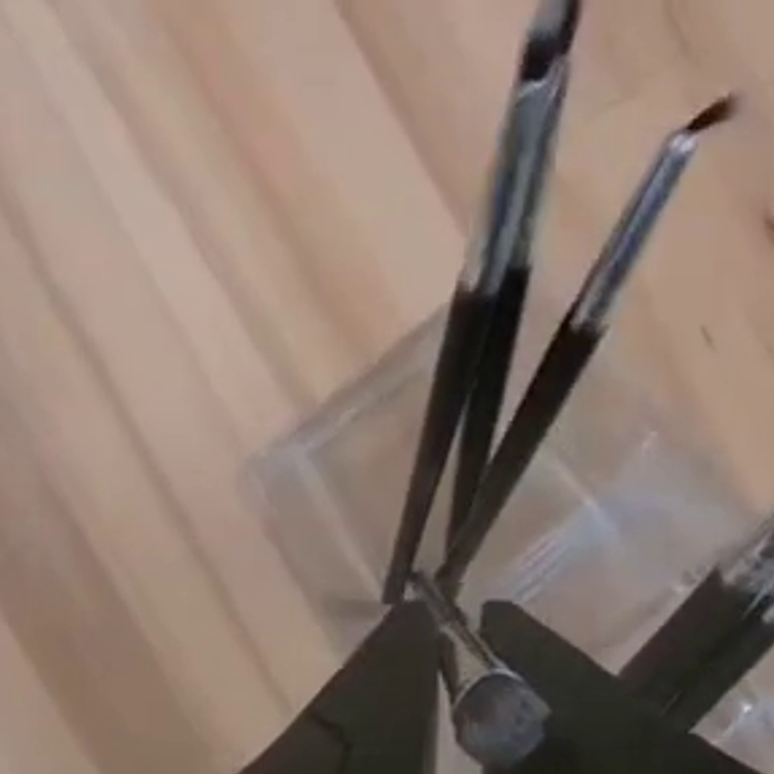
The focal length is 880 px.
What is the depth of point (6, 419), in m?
0.213
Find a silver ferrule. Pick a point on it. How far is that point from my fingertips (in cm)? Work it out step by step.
Where the fingertips would meet: pixel (460, 642), depth ~ 10.9 cm
Silver ferrule: pixel (602, 284), depth ~ 21.2 cm
Ahead = object depth - fingertip depth = 21.2 - 10.9 = 10.3 cm
Right of the fingertips ~ 4.5 cm
Down from the fingertips ~ -6.9 cm
Total distance = sqrt(ahead**2 + right**2 + down**2) = sqrt(10.3**2 + 4.5**2 + (-6.9)**2) = 13.2 cm
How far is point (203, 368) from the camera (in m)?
0.212
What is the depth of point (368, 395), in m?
0.214
